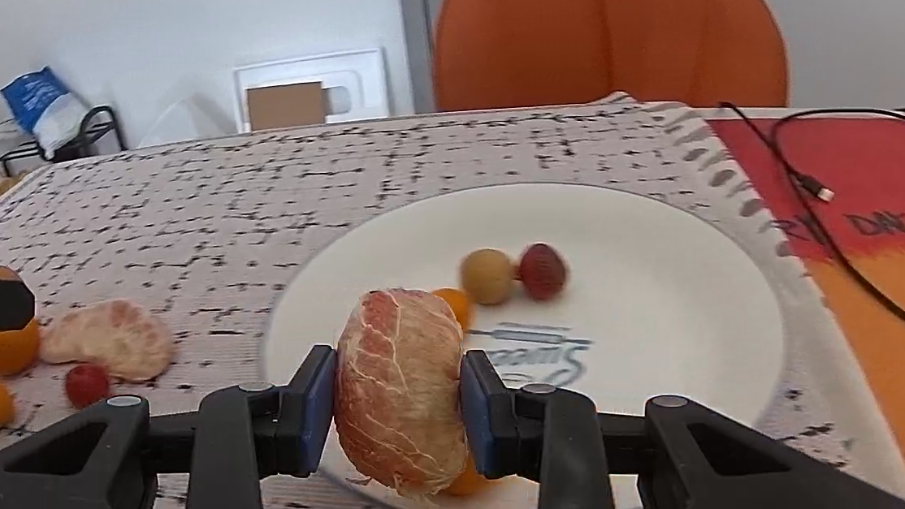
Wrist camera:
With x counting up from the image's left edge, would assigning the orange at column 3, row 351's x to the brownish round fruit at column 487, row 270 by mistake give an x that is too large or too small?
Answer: too small
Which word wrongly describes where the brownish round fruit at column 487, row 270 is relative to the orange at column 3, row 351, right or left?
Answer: left
